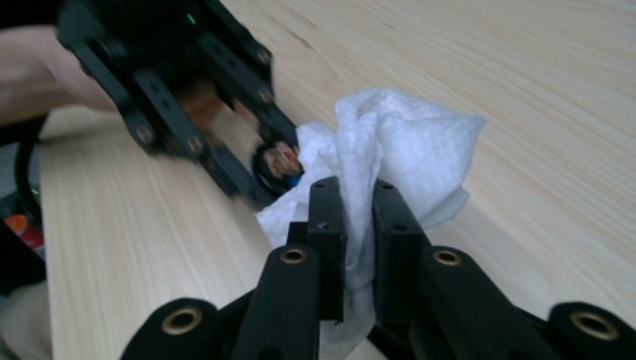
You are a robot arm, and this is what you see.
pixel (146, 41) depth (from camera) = 15.6 cm
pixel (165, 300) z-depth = 18.8 cm
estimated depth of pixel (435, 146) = 9.8 cm
